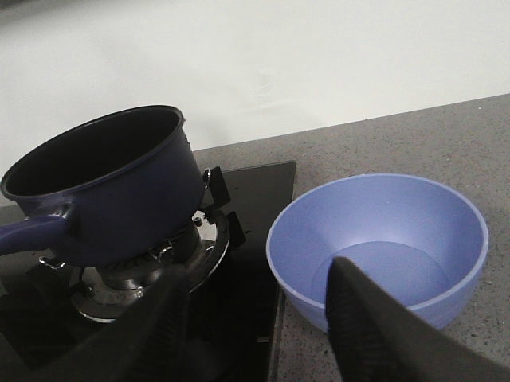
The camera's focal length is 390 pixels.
right or left: which way should the handle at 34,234 be moved, in this photo, to come into line with the gripper?
Answer:
right
Could you check whether the gripper is right or left of the light blue bowl at 413,234 in this image?
Answer:
left
Which direction, right or left, would a robot push the light blue bowl at 413,234 to get it to the pot at 110,187?
Answer:
left
